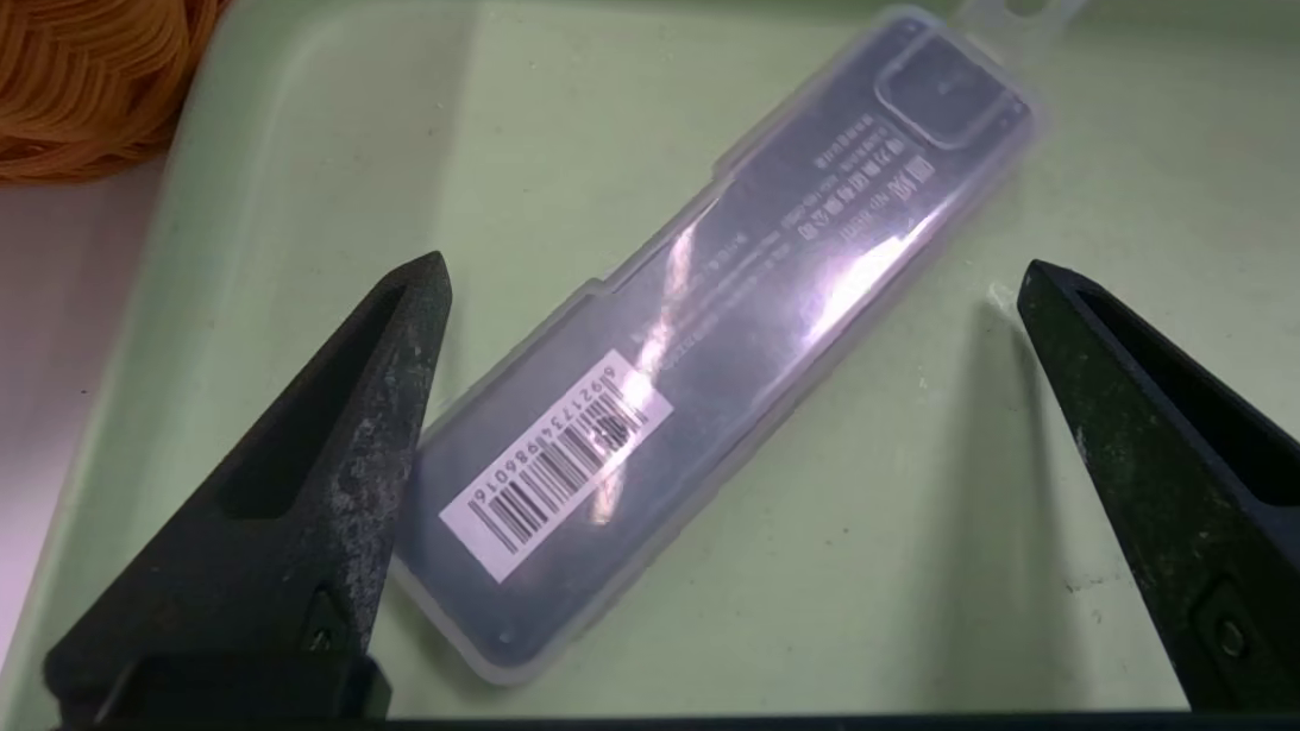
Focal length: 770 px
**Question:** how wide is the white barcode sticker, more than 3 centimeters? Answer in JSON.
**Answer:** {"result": false}

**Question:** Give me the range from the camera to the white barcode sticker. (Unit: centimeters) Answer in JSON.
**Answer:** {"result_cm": 11.0}

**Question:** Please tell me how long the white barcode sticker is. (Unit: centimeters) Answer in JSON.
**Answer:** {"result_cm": 3.4}

